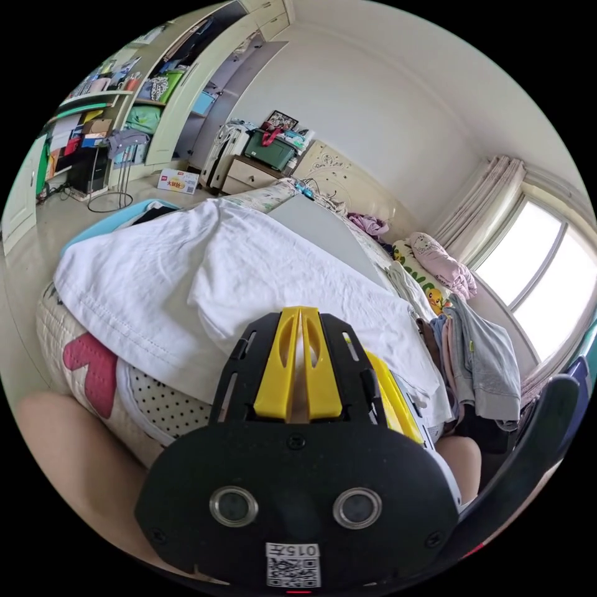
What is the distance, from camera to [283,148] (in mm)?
1250

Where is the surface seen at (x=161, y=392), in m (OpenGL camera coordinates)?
(-0.081, -0.052, -0.074)

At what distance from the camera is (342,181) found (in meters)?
1.624

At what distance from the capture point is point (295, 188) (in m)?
1.272

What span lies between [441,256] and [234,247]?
1.480m

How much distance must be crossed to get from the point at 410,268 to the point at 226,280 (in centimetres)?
151.4

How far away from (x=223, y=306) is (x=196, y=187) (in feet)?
6.193

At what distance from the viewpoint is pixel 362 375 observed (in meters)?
0.073

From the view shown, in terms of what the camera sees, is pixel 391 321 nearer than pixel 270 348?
No

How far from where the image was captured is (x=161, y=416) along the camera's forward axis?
0.069 metres

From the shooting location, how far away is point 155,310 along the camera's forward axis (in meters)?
0.097

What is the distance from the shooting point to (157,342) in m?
0.085

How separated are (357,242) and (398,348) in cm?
69.3

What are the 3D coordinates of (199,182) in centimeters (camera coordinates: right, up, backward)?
(-93.9, 113.0, -122.3)

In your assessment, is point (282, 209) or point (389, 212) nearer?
point (282, 209)

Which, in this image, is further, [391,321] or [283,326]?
[391,321]

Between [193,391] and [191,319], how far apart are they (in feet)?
0.167

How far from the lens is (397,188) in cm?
162.5

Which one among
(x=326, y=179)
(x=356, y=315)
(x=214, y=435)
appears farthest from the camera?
(x=326, y=179)

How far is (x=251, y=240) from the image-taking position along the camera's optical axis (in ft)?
0.787

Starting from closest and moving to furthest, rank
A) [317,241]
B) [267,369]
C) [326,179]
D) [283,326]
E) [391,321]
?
[267,369] < [283,326] < [391,321] < [317,241] < [326,179]

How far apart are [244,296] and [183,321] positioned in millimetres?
63

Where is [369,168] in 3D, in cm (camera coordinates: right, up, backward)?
(78.2, 152.2, -152.0)
